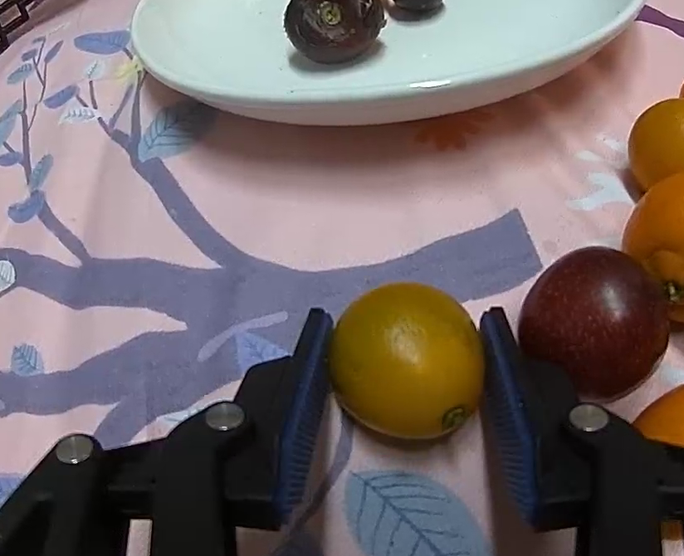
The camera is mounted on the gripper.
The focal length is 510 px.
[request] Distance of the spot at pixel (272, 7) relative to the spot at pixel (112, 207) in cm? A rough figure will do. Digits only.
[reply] 14
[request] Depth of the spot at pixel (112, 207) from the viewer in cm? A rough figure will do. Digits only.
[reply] 19
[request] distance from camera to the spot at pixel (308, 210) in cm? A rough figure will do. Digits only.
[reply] 17
